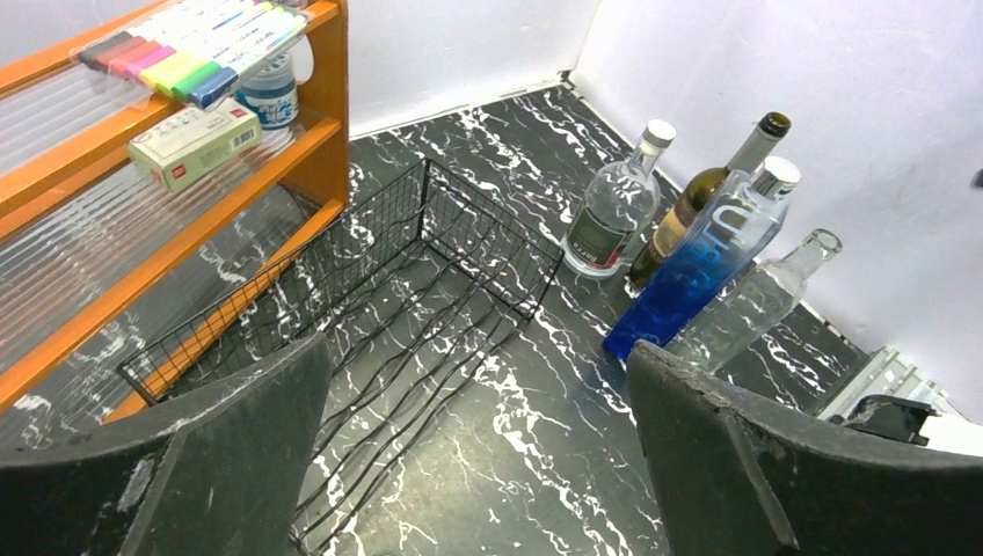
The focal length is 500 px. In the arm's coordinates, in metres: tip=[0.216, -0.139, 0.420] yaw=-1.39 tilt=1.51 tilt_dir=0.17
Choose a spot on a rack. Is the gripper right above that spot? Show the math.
Rack: at (70, 167)
Where the gripper would land: (383, 553)
Offset right in the picture ~ -0.228 m
Offset up in the picture ~ 0.163 m
Picture right, in the arm's axes = (cos(yaw), sin(yaw)) = (cos(-1.39), sin(-1.39)) = (0.180, -0.984)
Picture up, in the arm's axes = (-sin(yaw), cos(yaw)) = (0.984, 0.180)
Move = offset right * picture right + offset up * picture up = -0.228 * (0.180, -0.984) + 0.163 * (0.984, 0.180) = (0.119, 0.254) m
Goal = tip + move = (0.216, -0.139) + (0.119, 0.254) = (0.335, 0.115) m
Length of the move = sqrt(0.119**2 + 0.254**2) = 0.280 m
Lined up (within 0.02 m)? 0.280 >= 0.02, so no
